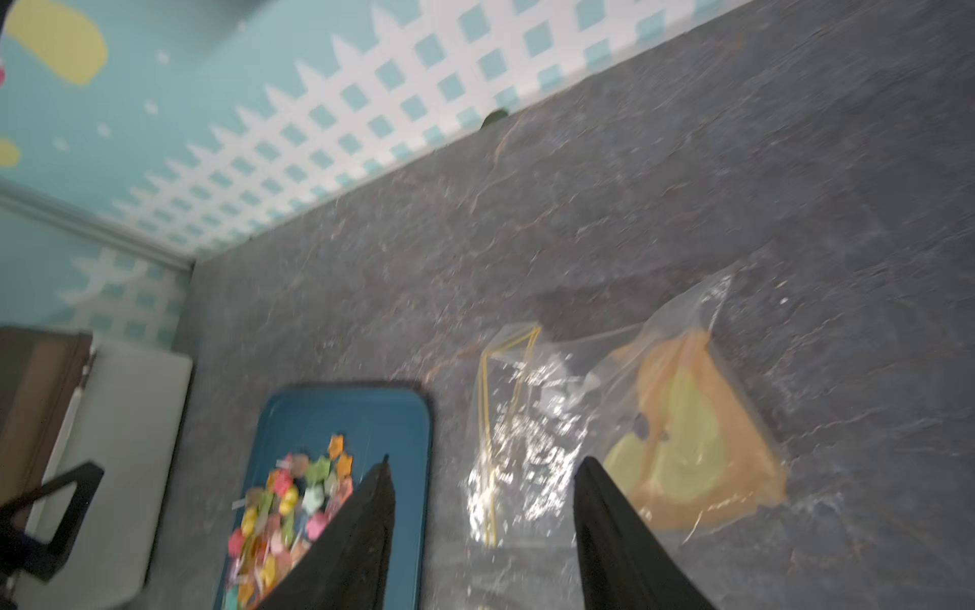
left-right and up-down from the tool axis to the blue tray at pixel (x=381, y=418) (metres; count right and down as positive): [-0.111, 0.193]
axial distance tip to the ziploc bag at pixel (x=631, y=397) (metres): 0.152
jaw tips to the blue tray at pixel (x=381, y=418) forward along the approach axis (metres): 0.217
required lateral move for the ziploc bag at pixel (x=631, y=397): right
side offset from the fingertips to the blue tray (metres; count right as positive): -0.111
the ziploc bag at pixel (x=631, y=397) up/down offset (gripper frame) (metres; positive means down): 0.105
